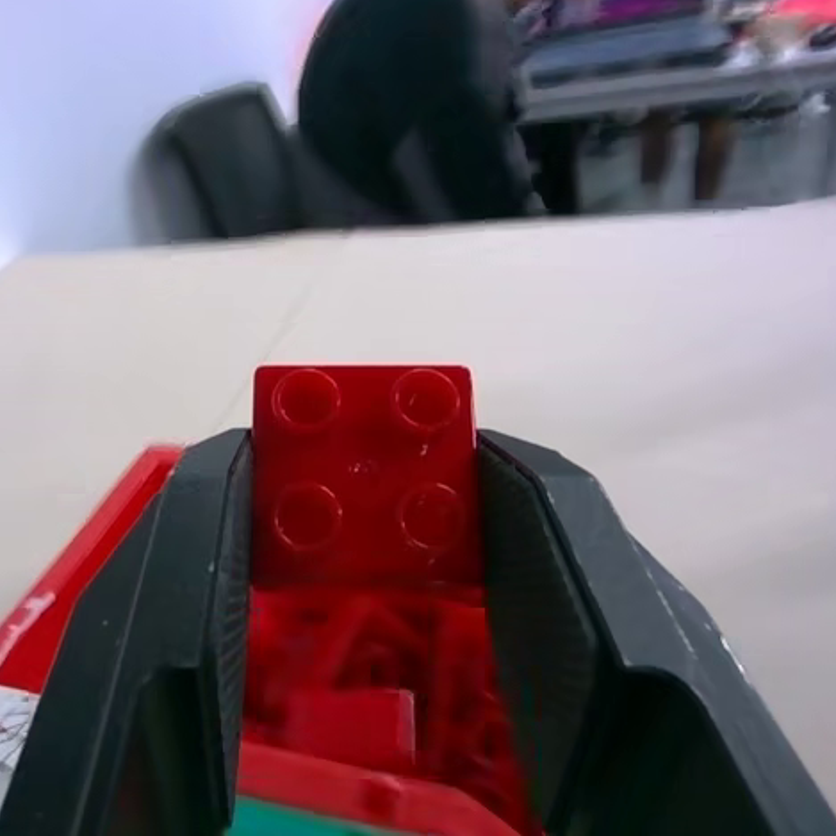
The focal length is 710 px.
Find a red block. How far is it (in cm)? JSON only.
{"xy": [362, 448], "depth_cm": 9.5}
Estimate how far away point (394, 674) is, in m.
0.22
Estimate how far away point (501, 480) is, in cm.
8.5
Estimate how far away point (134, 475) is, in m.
0.29
